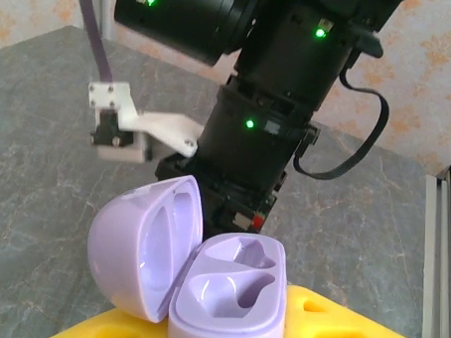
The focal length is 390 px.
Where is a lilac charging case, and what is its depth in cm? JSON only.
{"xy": [145, 235], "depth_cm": 6.6}
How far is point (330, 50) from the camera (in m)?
0.20
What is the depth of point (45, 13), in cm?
70.3
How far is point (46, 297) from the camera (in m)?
0.33
